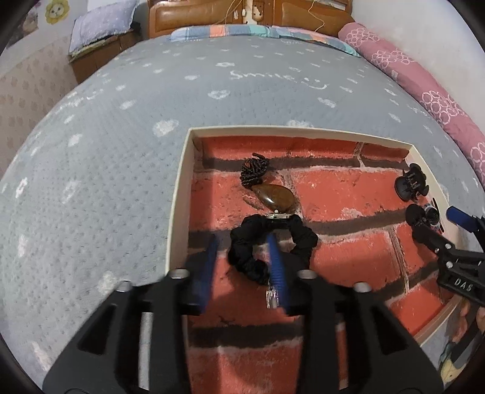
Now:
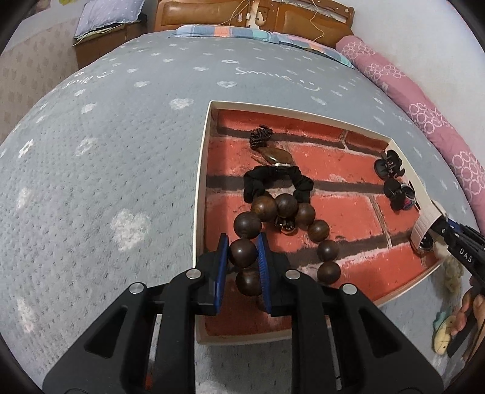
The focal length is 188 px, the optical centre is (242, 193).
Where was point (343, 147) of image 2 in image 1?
[358, 164]
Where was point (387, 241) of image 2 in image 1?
[404, 284]
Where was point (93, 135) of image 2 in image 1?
[77, 177]
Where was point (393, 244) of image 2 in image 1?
[411, 286]
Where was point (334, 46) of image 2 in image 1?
[337, 35]
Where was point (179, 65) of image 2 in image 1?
[169, 76]
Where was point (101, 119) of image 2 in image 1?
[85, 155]
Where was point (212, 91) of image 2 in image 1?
[200, 105]
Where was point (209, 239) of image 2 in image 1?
hidden
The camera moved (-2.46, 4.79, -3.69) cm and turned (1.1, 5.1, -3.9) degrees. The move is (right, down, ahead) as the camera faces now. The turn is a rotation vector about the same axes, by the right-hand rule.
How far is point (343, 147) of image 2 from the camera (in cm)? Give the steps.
Match in image 1: (358, 164)
Lens distortion: too large to triangulate
Depth by eye ≈ 25.5 cm
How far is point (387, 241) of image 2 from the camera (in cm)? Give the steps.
Match in image 1: (404, 284)
Lens distortion: too large to triangulate
Depth by eye ≈ 16.5 cm
